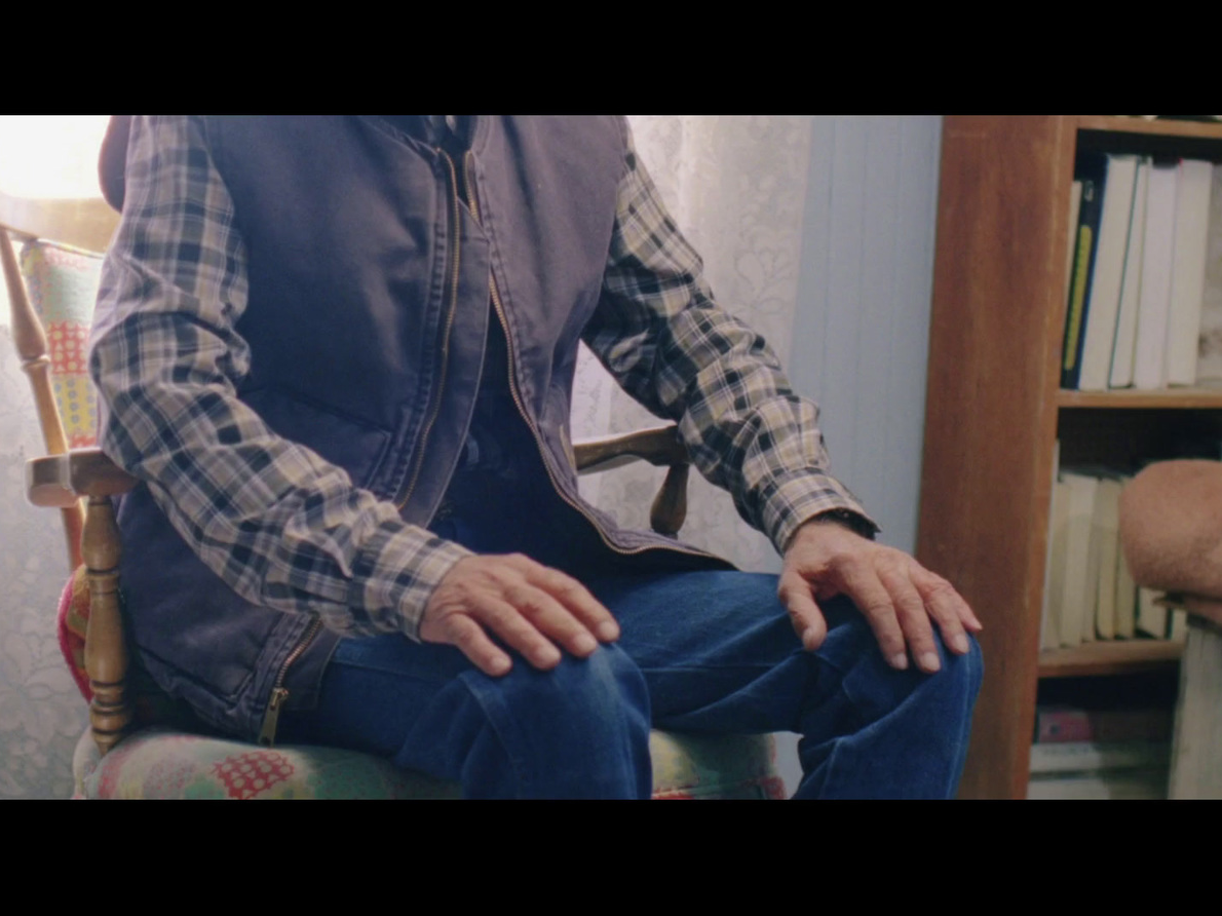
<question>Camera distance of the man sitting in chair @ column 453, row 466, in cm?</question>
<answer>about 125.6 centimetres</answer>
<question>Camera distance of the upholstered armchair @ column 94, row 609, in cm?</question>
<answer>about 126.8 centimetres</answer>
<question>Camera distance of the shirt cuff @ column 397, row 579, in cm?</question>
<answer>about 110.3 centimetres</answer>
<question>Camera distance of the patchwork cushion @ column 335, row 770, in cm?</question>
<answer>about 117.3 centimetres</answer>
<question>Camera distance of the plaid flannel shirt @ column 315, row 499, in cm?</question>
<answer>about 113.6 centimetres</answer>
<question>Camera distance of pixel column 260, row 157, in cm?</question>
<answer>about 122.7 centimetres</answer>
